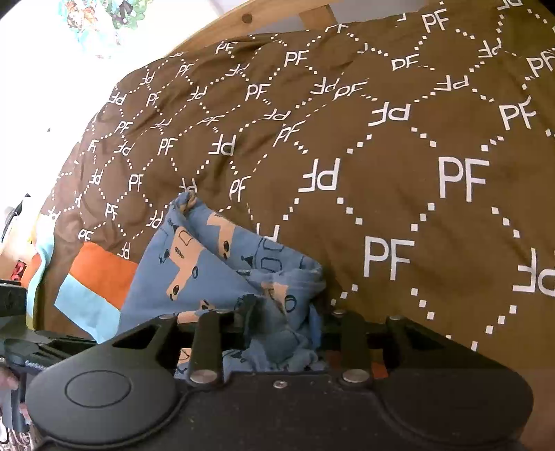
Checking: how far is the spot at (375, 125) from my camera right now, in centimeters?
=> About 16.6 cm
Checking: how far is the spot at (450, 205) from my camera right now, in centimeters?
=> About 12.3 cm
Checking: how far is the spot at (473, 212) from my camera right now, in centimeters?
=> About 11.4 cm
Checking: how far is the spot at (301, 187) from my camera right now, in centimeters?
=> About 19.0 cm
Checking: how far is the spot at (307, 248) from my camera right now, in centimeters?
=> About 18.0 cm
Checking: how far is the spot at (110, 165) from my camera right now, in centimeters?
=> About 33.6 cm
